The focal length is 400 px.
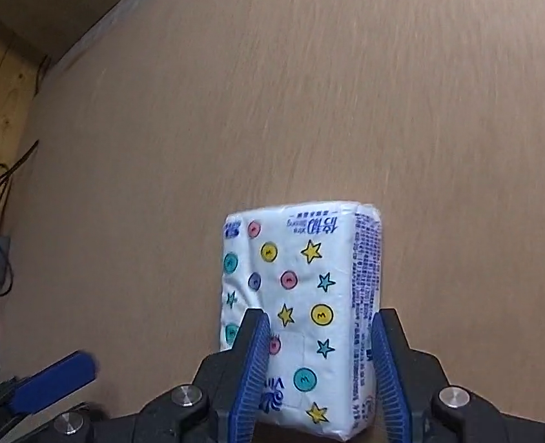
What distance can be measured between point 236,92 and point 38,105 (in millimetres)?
507

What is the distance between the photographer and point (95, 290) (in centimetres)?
26.3

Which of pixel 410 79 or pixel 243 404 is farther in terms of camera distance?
pixel 410 79

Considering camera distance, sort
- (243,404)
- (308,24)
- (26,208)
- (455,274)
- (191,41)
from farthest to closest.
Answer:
(26,208) → (191,41) → (308,24) → (455,274) → (243,404)

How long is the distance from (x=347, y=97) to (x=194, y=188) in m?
0.095

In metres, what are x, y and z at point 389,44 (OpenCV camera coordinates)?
(0.047, -0.073, 0.148)

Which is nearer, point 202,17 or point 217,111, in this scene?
point 217,111

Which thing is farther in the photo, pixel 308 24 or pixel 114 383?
pixel 114 383

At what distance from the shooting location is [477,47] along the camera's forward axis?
4.81 inches

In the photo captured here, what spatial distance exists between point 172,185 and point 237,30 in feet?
0.327

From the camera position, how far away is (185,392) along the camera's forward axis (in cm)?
8.2

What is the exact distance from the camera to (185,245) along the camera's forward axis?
20.3 cm

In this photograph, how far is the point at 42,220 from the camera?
15.02 inches

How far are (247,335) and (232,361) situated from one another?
0.012 metres

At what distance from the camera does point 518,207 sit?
105 mm

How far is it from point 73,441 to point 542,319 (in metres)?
0.123

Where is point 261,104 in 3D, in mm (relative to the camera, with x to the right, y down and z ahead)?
(-6, -57, 188)

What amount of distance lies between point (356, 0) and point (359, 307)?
141mm

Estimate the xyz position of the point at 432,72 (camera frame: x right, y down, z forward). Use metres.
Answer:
(0.058, -0.056, 0.133)

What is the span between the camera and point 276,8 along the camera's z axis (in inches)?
7.96

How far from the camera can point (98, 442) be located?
71 millimetres

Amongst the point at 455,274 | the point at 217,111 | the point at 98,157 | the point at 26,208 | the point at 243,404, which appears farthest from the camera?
the point at 26,208

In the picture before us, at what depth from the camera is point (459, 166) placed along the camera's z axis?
0.394 feet
